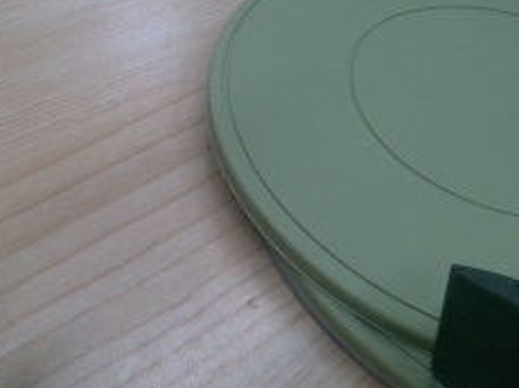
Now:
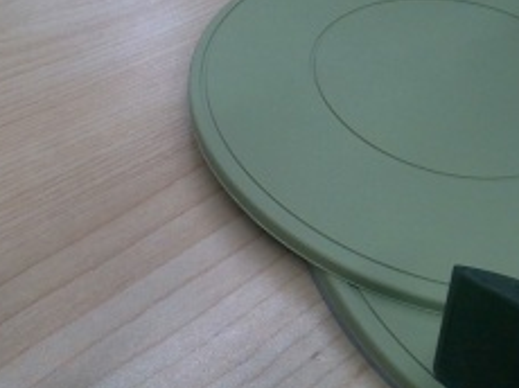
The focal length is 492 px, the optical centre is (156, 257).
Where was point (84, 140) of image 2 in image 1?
[34, 85]
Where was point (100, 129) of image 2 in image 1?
[51, 75]
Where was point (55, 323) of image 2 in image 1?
out of view
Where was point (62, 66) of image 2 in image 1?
[18, 13]
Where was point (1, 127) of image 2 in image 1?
out of view
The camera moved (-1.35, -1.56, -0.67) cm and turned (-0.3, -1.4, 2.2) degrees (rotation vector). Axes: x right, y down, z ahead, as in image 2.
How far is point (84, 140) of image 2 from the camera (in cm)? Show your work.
In image 1: (34, 85)
Lens distortion: small
Corrected for the turn = (34, 85) rotated by (0.3, 1.4, -2.2) degrees = (40, 88)
Shift in y = 88 - 140 = -52 px
Pixels from centre = 88 - 257 = -169 px
Depth = (focal length * move down - pixels from centre * move ahead) / shift = (492 * (-1.56) - (-169) * (-0.67)) / (-52) = (-767.52 - 113.23) / (-52) = -880.75 / (-52) = 16.9 cm
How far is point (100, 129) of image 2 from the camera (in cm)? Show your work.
In image 1: (51, 75)
Lens distortion: small
Corrected for the turn = (51, 75) rotated by (0.3, 1.4, -2.2) degrees = (56, 77)
Shift in y = 77 - 129 = -52 px
Pixels from centre = 77 - 257 = -180 px
Depth = (focal length * move down - pixels from centre * move ahead) / shift = (492 * (-1.56) - (-180) * (-0.67)) / (-52) = (-767.52 - 120.6) / (-52) = -888.12 / (-52) = 17.1 cm
